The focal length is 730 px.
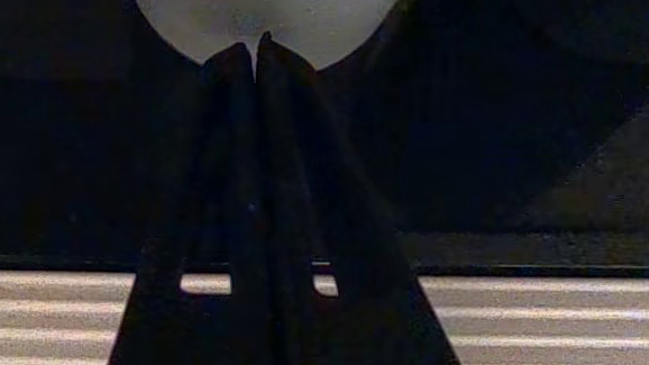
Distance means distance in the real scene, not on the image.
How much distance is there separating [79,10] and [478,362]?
113 millimetres

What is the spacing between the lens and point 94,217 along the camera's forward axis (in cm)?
14.7

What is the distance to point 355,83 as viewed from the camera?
0.16 metres

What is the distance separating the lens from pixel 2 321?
0.14 m

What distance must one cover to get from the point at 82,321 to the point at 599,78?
0.12m

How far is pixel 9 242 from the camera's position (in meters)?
0.14

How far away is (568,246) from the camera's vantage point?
16.2 cm

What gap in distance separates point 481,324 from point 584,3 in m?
0.07

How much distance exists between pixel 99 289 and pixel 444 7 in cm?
10.0

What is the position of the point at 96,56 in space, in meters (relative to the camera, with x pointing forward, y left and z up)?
(0.156, 0.052, 0.028)

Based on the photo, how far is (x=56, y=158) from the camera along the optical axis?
0.15 meters

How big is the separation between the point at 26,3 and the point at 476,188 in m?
0.11

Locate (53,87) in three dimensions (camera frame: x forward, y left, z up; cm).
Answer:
(15.3, 6.0, 2.1)

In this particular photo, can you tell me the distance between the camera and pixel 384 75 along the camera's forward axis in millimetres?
166

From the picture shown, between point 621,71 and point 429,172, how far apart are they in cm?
5.1

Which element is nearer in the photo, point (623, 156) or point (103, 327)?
point (103, 327)

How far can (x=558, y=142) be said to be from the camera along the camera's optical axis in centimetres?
16.8

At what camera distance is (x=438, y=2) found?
0.17 meters

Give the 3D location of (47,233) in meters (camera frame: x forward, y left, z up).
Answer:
(0.145, 0.057, -0.011)
